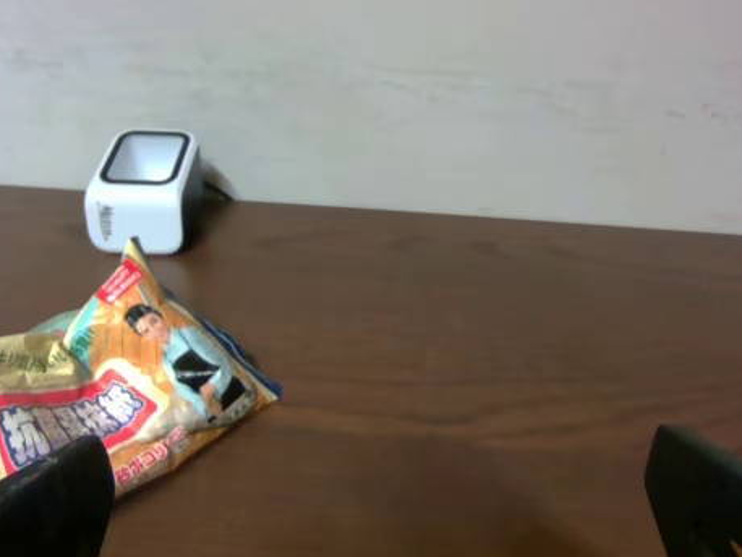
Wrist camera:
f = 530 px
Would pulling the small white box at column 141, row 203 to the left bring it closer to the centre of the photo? no
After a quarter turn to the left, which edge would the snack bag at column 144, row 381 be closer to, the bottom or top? bottom
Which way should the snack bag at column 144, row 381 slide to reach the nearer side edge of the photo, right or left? left
